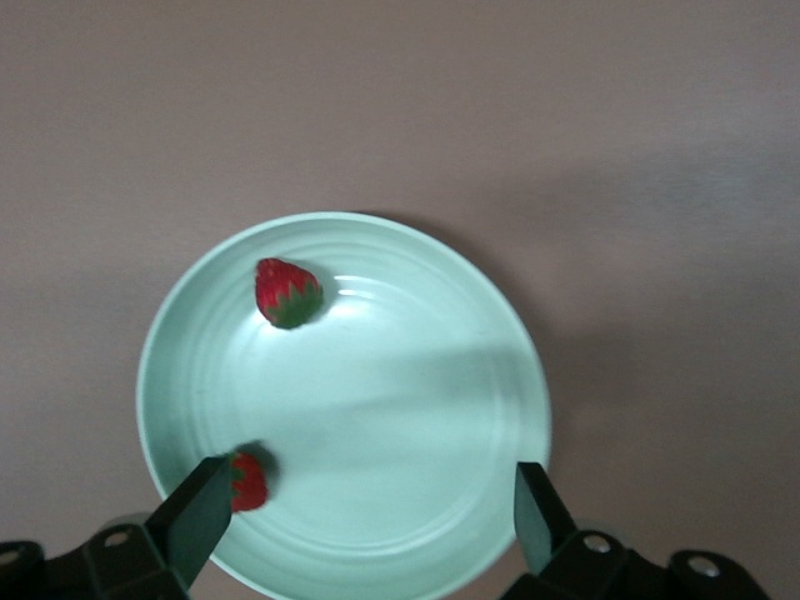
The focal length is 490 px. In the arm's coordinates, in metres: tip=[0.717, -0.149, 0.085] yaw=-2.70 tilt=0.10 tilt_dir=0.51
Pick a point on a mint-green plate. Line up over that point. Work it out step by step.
Mint-green plate: pixel (398, 409)
Spot straight below the gripper: (400, 412)
Error right in the picture ≈ 0.000 m
Error up in the picture ≈ 0.001 m
Picture right, in the arm's axes = (cos(yaw), sin(yaw)) = (cos(-2.70), sin(-2.70)) = (-0.904, -0.427)
Picture up, in the arm's axes = (-sin(yaw), cos(yaw)) = (0.427, -0.904)
Move = error right × picture right + error up × picture up = 0.000 × (-0.904, -0.427) + 0.001 × (0.427, -0.904) = (0.000, -0.001) m
Goal = tip + move = (0.717, -0.149) + (0.000, -0.001) = (0.717, -0.150) m
Distance to move = √(0.000² + (-0.001)²) = 0.001 m
Lined up to begin with (within 0.02 m)? 0.001 < 0.02, so yes
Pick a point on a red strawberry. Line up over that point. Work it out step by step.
Red strawberry: pixel (288, 290)
Spot straight below the gripper: (400, 412)
Error right in the picture ≈ -0.046 m
Error up in the picture ≈ 0.065 m
Picture right, in the arm's axes = (cos(yaw), sin(yaw)) = (cos(-2.70), sin(-2.70)) = (-0.904, -0.427)
Picture up, in the arm's axes = (-sin(yaw), cos(yaw)) = (0.427, -0.904)
Move = error right × picture right + error up × picture up = -0.046 × (-0.904, -0.427) + 0.065 × (0.427, -0.904) = (0.069, -0.039) m
Goal = tip + move = (0.717, -0.149) + (0.069, -0.039) = (0.786, -0.188) m
Distance to move = √(0.069² + (-0.039)²) = 0.079 m
Lined up to begin with (within 0.02 m)? 0.079 ≥ 0.02, so no
